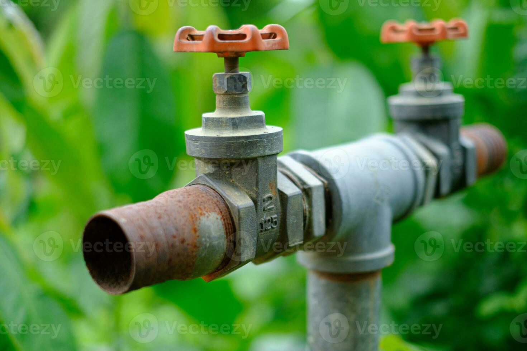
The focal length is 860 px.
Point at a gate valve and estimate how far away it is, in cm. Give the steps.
Position in the image: (237, 140)
Edge pixels: (226, 30), (252, 260)
Size in pixels = sqrt((252 - 226)**2 + (260 - 30)**2) = 231 px
Physical size ~ 17.8 cm
Distance from the camera = focal length * physical size / size in pixels = 860 * 17.8 / 231 = 66.3 cm
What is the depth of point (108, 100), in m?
1.03
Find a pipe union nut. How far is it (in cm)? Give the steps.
Position in the image: (232, 83)
Edge pixels: (212, 83), (251, 82)
Size in pixels = sqrt((251 - 212)**2 + (83 - 82)**2) = 39 px
Physical size ~ 3.0 cm
Distance from the camera = focal length * physical size / size in pixels = 860 * 3.0 / 39 = 66.2 cm
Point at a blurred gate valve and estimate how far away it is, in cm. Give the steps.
Position in the image: (433, 102)
Edge pixels: (412, 20), (452, 191)
Size in pixels = sqrt((452 - 412)**2 + (191 - 20)**2) = 176 px
Physical size ~ 19.0 cm
Distance from the camera = focal length * physical size / size in pixels = 860 * 19.0 / 176 = 92.8 cm
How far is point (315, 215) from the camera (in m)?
0.72
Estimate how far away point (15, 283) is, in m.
0.85
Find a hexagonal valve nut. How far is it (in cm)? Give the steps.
Position in the image: (310, 196)
Edge pixels: (288, 155), (321, 235)
Size in pixels = sqrt((321 - 288)**2 + (235 - 155)**2) = 87 px
Physical size ~ 7.3 cm
Distance from the camera = focal length * physical size / size in pixels = 860 * 7.3 / 87 = 72.2 cm
